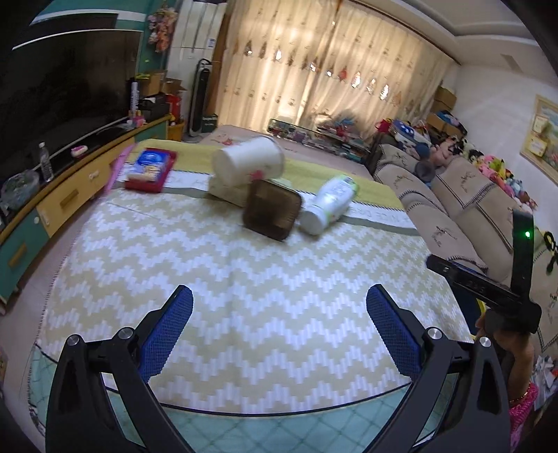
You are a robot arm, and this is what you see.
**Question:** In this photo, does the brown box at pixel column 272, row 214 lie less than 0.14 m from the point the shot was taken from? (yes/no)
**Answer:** no

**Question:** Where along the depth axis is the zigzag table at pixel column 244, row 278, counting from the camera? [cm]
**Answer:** About 23.2 cm.

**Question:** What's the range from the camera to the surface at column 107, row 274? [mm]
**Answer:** Approximately 179 mm.

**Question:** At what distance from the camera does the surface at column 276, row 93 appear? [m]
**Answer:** 2.378 m, roughly.

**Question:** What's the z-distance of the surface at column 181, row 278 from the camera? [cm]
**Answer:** The camera is 21.0 cm from the surface at column 181, row 278.

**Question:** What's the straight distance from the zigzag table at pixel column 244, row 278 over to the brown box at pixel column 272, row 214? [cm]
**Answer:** approx 9.3 cm

